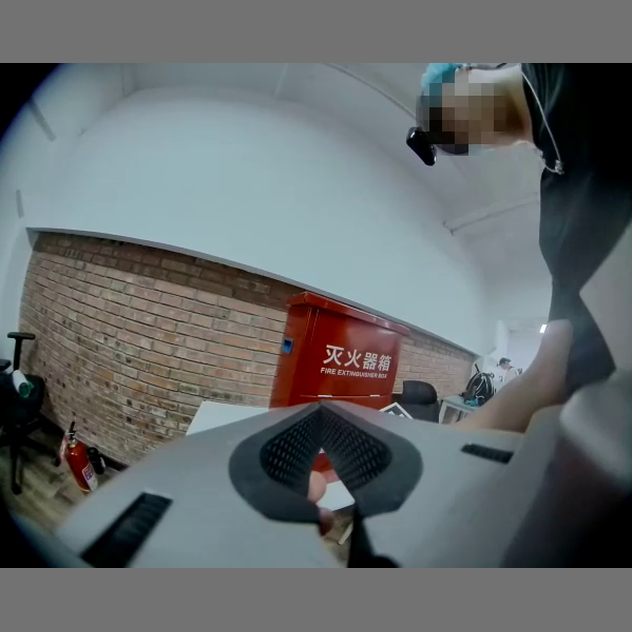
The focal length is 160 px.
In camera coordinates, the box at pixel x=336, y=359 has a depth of 35.5 centimeters.
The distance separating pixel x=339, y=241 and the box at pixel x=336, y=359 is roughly 72.5 centimeters.
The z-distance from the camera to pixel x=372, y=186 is 99.8 centimeters.
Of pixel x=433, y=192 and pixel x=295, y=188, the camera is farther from pixel x=433, y=192.
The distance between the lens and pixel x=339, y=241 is 85.3 centimeters.
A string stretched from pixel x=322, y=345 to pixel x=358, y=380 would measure 14.4 centimeters.
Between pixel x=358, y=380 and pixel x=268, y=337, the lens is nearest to pixel x=358, y=380.
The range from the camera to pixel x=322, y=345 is 34.3 centimeters.
